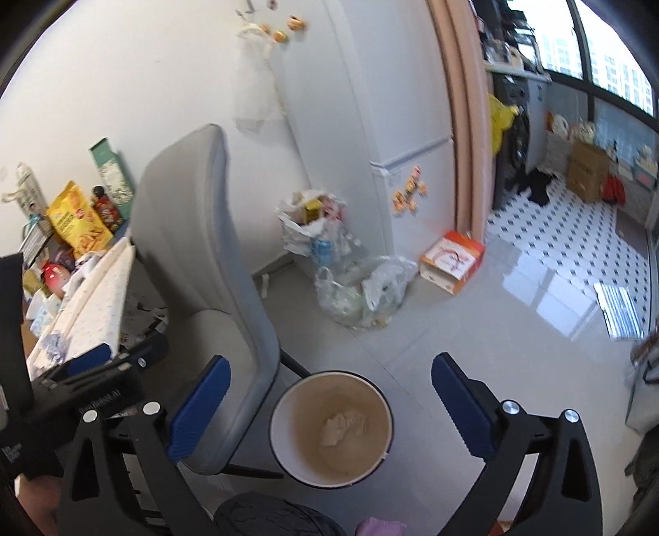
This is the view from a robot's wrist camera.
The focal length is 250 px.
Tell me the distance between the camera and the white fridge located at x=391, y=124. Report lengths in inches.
25.6 inches.
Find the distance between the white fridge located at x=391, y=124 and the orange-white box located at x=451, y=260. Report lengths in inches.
24.6 inches.
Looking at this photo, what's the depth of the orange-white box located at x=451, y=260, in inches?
39.6 inches.
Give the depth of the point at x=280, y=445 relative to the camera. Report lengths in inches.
16.9 inches.
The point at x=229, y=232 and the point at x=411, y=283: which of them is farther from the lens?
The point at x=411, y=283.
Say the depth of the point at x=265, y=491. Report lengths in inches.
25.1 inches.
